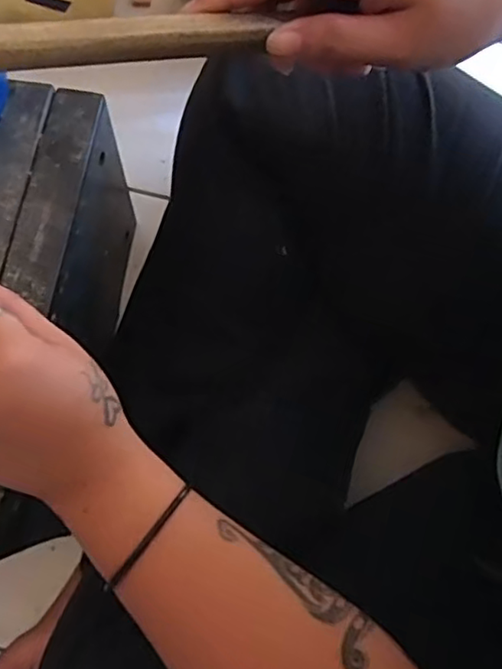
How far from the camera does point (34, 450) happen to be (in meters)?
0.27

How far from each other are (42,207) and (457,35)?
0.24 m

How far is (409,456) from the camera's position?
0.48m

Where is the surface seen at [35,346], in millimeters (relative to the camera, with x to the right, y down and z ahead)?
(-94, 5, 262)

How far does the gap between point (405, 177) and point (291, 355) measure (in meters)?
0.15

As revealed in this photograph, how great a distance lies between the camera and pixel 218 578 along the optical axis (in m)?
0.28

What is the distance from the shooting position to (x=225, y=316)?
17.83 inches

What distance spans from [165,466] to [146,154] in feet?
1.22

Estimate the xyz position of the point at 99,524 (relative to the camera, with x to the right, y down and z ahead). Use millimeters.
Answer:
(-68, 83, 276)

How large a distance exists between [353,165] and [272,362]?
5.98 inches

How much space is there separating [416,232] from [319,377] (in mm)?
124

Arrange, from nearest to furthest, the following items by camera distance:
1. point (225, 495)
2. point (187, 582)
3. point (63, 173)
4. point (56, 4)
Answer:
1. point (187, 582)
2. point (63, 173)
3. point (225, 495)
4. point (56, 4)

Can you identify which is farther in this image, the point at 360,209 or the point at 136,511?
the point at 360,209

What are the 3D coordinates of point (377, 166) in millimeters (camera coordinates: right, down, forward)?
(83, -112, 402)

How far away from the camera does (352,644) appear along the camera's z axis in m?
0.28

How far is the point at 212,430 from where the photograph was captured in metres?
0.45

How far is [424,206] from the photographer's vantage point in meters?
0.41

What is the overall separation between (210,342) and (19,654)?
243 mm

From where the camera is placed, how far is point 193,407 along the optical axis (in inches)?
17.89

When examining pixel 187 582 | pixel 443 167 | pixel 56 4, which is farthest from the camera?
pixel 56 4

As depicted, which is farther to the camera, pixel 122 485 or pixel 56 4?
pixel 56 4

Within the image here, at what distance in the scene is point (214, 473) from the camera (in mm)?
447
